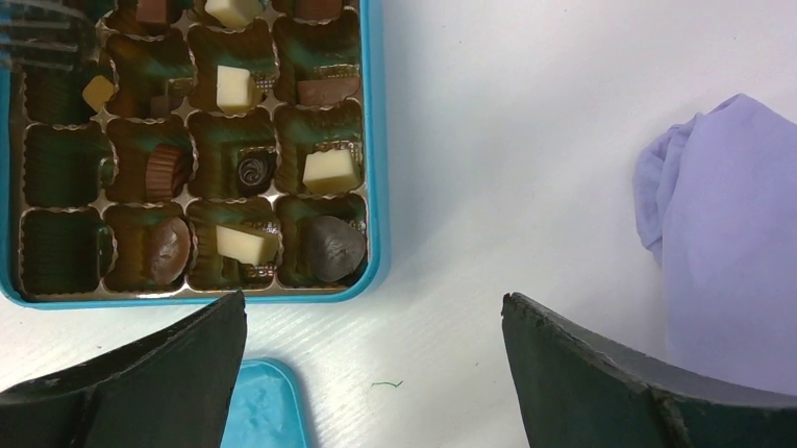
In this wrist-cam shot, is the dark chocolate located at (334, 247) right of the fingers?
no

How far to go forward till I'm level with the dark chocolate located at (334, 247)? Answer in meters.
Estimated 0.065 m.

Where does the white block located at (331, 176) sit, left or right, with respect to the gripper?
Looks like left.

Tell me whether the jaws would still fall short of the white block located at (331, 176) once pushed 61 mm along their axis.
yes

